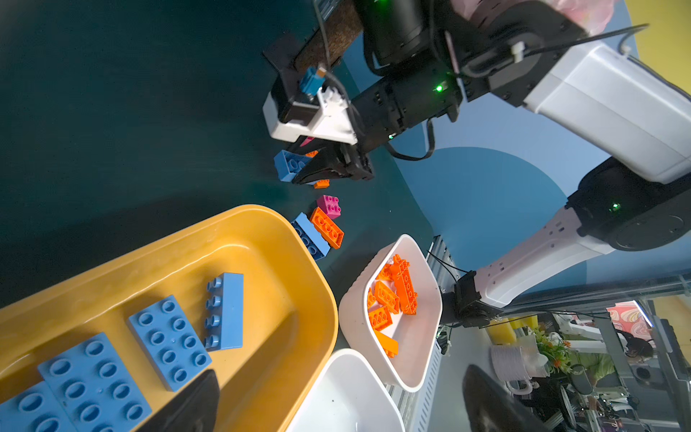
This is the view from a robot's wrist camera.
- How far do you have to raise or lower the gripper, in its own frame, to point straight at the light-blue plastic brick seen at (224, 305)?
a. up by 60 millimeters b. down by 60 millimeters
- b
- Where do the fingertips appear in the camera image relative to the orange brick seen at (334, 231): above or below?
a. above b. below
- b
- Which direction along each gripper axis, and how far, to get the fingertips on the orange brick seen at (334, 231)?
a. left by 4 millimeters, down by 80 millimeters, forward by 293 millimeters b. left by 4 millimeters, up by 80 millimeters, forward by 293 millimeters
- a
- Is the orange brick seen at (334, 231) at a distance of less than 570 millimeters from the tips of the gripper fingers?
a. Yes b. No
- a
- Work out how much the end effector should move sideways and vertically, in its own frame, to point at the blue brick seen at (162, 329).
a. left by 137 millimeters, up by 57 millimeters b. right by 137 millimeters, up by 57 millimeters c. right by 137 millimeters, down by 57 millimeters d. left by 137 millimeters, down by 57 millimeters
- d
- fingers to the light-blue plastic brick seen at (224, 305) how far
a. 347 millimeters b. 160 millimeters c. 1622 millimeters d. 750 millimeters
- b
